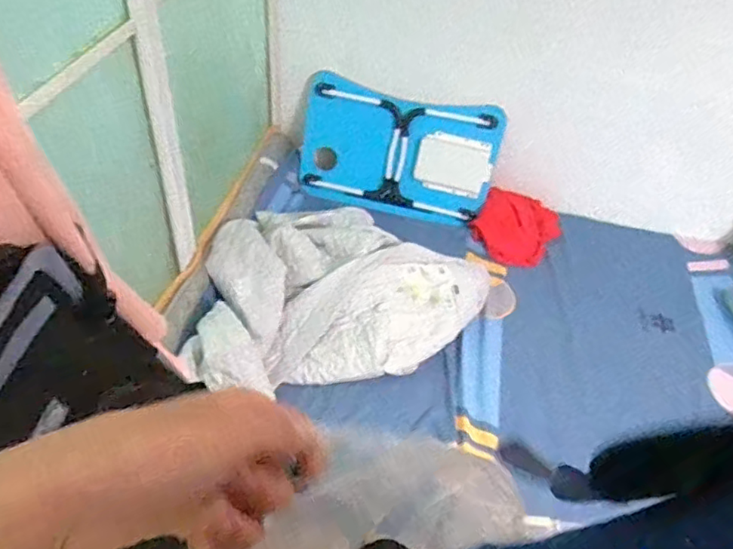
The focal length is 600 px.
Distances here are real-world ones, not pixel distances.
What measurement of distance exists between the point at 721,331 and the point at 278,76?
1.49 m

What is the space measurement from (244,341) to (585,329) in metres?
0.98

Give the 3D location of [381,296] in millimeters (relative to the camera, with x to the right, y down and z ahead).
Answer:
(38, 56, 1509)

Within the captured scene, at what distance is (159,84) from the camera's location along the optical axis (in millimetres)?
1128

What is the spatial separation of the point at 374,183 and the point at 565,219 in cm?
62.2

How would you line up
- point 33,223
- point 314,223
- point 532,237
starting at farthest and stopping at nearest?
point 532,237 > point 314,223 > point 33,223

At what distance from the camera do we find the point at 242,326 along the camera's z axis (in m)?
1.29

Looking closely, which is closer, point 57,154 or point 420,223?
point 57,154

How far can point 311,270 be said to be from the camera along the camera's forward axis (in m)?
1.53

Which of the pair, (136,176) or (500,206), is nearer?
(136,176)

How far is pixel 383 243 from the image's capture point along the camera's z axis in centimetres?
159.4

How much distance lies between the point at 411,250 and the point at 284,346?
428 millimetres

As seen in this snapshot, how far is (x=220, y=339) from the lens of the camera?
4.109 ft

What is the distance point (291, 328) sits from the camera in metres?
1.45

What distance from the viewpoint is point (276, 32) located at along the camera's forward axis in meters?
1.76

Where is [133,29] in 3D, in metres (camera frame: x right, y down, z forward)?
(-0.390, -0.413, 1.003)

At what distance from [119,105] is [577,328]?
1303 millimetres

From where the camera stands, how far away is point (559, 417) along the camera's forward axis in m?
1.50

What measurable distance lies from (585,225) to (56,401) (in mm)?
1710

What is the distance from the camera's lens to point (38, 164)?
594 mm

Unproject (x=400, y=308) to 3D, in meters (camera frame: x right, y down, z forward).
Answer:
(0.084, 0.085, 1.487)

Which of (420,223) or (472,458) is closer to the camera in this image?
(472,458)

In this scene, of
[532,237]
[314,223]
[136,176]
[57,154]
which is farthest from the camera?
[532,237]
